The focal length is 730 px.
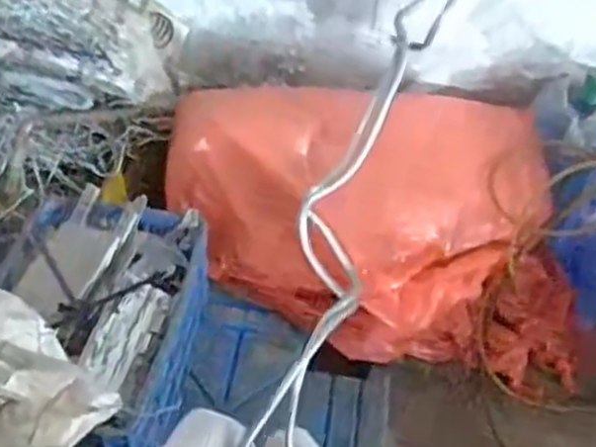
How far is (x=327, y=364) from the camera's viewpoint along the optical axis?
5.003ft

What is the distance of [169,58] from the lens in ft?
6.08

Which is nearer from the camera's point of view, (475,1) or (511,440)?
(511,440)

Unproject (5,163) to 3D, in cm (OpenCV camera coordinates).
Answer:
(-60.9, -12.4, 150.0)

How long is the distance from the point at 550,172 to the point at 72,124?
3.390 ft

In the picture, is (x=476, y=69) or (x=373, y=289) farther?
(x=476, y=69)

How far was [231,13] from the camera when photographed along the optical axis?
1760mm

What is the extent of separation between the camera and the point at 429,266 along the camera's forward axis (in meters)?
1.54

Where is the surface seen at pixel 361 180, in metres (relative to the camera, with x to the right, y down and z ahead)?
(0.138, -0.094, 1.592)

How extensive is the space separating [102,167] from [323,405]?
70.3 cm

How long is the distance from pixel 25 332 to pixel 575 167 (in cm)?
115.0

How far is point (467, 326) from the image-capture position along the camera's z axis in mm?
1621

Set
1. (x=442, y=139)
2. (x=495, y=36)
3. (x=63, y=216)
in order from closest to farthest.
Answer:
(x=63, y=216) < (x=442, y=139) < (x=495, y=36)

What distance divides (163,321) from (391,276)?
1.611ft

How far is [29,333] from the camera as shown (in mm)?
1163

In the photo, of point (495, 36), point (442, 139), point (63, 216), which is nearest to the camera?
point (63, 216)

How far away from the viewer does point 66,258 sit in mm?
1324

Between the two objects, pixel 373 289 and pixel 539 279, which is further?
pixel 539 279

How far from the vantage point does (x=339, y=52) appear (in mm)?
1787

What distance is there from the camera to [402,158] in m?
1.60

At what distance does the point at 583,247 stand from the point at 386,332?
499mm

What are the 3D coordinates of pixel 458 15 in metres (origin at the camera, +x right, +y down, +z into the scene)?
(0.395, -0.514, 1.811)

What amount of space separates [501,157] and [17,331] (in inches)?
42.02
